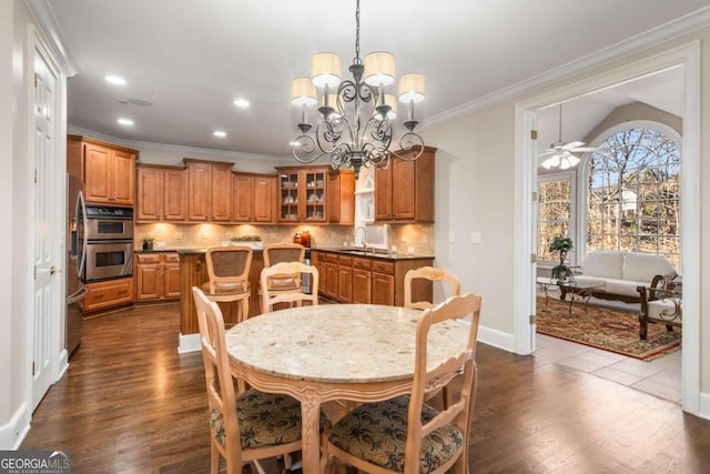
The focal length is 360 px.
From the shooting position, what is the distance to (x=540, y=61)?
317 centimetres

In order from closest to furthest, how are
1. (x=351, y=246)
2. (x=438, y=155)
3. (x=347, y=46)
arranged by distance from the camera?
1. (x=347, y=46)
2. (x=438, y=155)
3. (x=351, y=246)

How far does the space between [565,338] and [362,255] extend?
2699mm

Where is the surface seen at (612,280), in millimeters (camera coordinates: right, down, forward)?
(4150, 696, 5828)

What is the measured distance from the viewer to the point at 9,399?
6.53 ft

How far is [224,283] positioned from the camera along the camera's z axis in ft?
11.5

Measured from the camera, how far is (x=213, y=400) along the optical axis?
1.45m

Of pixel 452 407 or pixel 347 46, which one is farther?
pixel 347 46

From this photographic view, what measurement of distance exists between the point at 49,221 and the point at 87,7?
5.17 feet

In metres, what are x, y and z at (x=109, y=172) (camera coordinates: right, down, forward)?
(-3.59, -0.94, 5.29)

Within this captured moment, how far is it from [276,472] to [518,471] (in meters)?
1.25

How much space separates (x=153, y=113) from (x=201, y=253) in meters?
2.24

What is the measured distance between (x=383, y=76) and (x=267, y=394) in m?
1.77

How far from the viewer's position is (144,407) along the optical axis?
2.50 meters

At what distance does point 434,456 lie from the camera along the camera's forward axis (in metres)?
1.28

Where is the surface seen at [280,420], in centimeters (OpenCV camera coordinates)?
(-31, 76, 150)

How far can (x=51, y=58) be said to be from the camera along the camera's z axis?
2.73 meters

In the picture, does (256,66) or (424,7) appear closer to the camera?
(424,7)

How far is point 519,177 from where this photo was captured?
145 inches

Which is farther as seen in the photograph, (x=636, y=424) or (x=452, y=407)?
(x=636, y=424)

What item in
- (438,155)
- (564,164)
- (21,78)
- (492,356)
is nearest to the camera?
(21,78)

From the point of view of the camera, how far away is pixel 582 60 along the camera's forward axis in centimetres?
310

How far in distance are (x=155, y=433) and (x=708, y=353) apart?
363 centimetres
